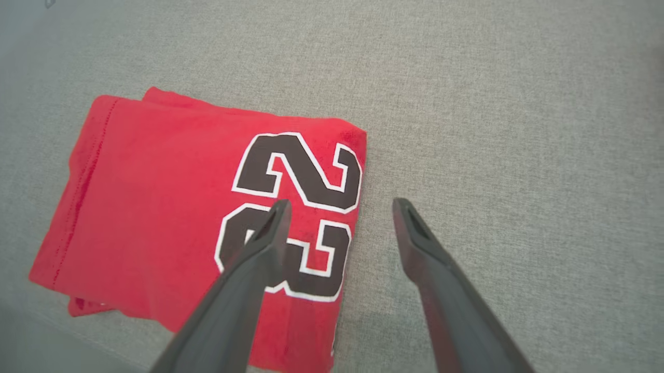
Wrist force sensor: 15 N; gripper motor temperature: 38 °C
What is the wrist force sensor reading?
15 N

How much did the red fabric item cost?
Can't tell from the photo.

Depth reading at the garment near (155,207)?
16.3 cm

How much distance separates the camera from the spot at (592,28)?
21.1 cm

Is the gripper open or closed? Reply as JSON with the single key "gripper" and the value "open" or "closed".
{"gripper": "open"}

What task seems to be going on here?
Folding or picking up clothing

